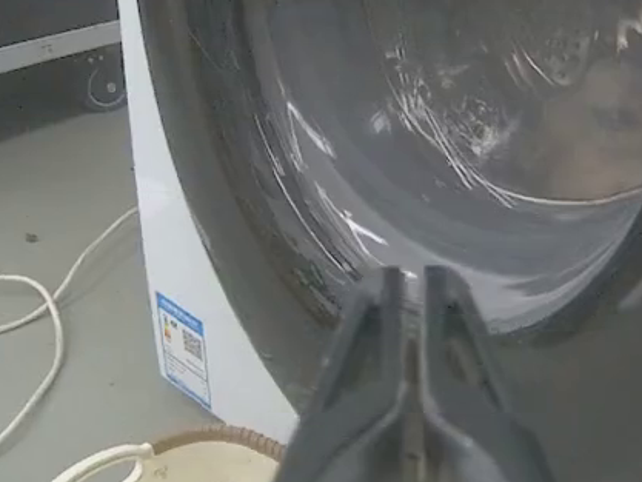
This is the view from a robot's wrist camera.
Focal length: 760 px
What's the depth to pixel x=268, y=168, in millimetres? 491 millimetres, roughly.
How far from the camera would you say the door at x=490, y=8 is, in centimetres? About 40.0 centimetres.
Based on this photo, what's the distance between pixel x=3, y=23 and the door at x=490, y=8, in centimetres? Best guess: 96.8 centimetres.
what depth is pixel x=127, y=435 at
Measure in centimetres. It's roughly 75.8 centimetres from the lens.
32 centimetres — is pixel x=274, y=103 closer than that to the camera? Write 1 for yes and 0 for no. 0
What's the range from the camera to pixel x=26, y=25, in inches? 47.1 inches or so.
